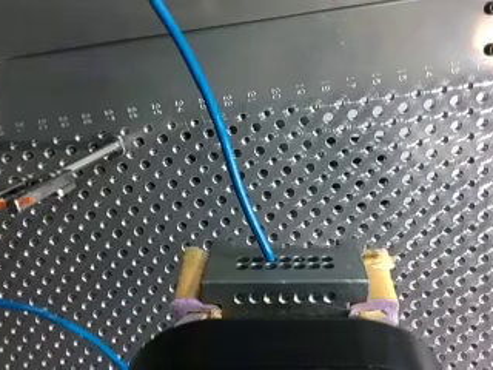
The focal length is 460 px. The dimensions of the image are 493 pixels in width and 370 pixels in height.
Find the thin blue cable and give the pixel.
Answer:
(219, 124)

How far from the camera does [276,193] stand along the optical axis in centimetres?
39.7

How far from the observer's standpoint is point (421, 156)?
14.64 inches

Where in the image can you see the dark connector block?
(284,292)

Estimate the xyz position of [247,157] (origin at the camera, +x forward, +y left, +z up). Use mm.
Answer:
(392, -1, 23)

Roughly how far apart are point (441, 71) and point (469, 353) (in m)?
0.26

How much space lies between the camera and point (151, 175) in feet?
1.34

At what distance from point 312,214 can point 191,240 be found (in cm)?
11.0

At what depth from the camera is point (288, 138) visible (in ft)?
1.25

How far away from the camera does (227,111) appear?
0.38 m

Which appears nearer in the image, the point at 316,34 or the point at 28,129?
the point at 316,34

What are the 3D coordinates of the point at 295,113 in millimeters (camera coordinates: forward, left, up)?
(376, -39, 58)

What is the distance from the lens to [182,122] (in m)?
0.39

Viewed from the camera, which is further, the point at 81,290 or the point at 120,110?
the point at 81,290

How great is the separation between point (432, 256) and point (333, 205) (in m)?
0.10

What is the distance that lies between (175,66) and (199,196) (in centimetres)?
10.9

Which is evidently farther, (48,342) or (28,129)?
(48,342)

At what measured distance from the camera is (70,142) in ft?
1.34

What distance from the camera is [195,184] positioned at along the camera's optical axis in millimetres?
407
